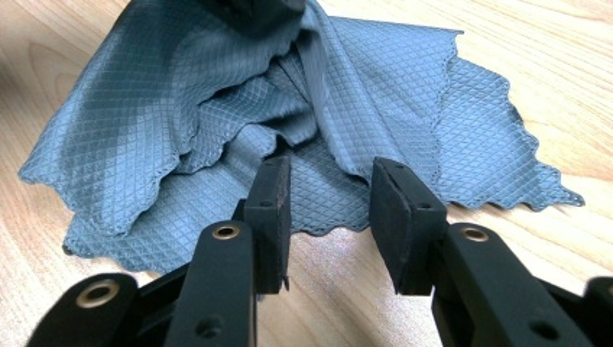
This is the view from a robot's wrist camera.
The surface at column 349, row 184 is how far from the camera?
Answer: 107 mm
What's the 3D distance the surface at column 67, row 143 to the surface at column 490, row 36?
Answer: 193 mm
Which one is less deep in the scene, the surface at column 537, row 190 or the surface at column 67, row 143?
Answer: The surface at column 67, row 143
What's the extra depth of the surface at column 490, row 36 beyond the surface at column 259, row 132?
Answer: 55 mm
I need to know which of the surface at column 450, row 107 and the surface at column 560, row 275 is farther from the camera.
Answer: The surface at column 450, row 107
